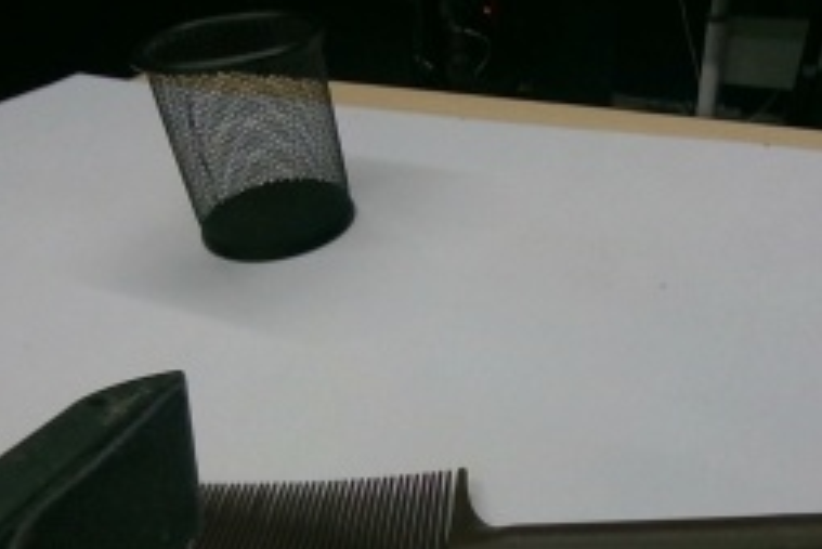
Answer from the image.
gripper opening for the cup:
73 mm
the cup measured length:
124 mm
